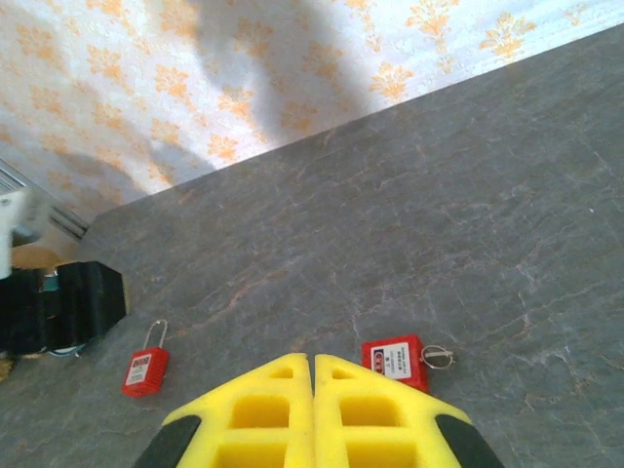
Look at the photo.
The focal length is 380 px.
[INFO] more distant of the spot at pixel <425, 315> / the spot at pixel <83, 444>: The spot at pixel <83, 444>.
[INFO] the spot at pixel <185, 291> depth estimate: 49.0 cm.
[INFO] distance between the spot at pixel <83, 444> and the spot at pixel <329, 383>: 46.4 cm.
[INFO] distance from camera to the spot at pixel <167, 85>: 55.2 cm.
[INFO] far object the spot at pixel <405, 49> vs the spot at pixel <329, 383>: The spot at pixel <405, 49>.
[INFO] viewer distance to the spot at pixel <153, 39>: 50.2 cm.
